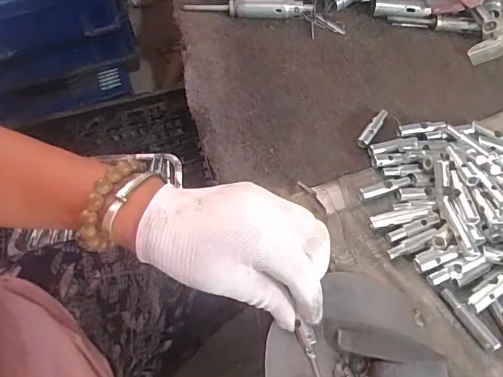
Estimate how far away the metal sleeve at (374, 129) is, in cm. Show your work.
Edge pixels: (386, 109), (359, 147)
Actual span ≈ 4.6 cm
Span in the image = √((386 - 359)² + (147 - 109)²) = 47 px
Focal length ≈ 420 px
Depth = focal length × actual span / span in the image = 420 × 4.6 / 47 = 41.1 cm
